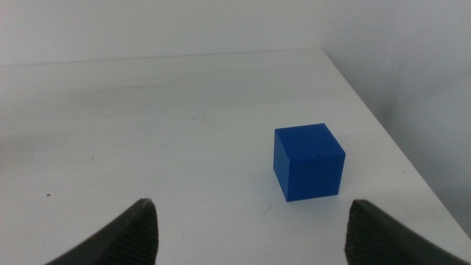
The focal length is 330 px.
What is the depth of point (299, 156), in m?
0.289
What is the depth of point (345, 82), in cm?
52.1
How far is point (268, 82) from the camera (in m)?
0.525
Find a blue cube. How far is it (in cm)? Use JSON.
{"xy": [307, 160], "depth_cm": 28.7}
